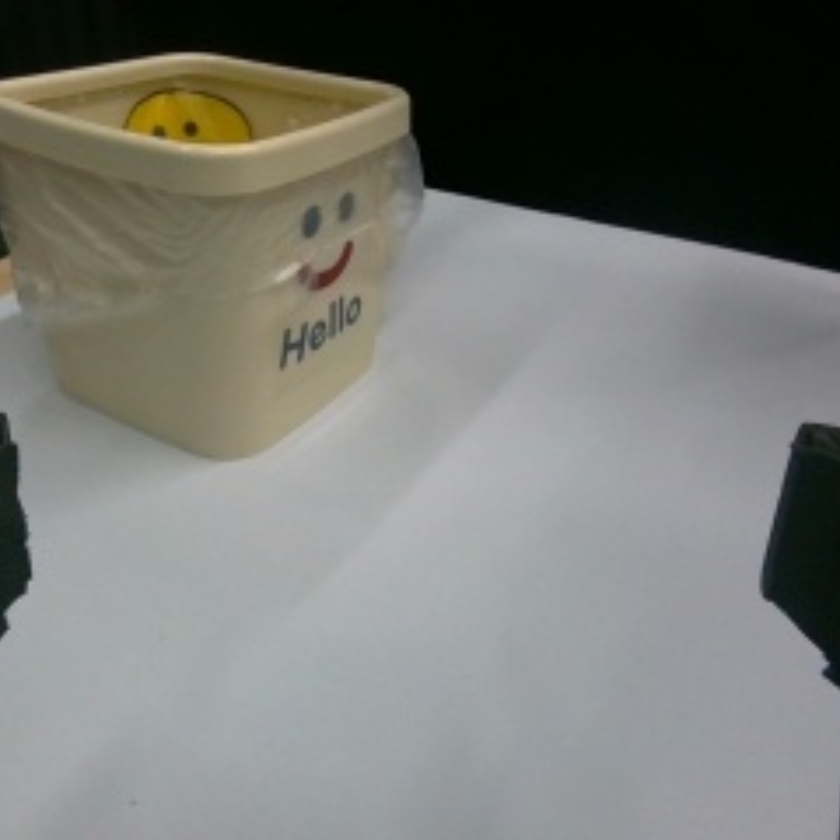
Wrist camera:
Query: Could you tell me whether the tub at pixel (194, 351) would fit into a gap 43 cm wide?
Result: Yes.
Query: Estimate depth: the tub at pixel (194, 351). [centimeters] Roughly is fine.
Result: 33 cm.
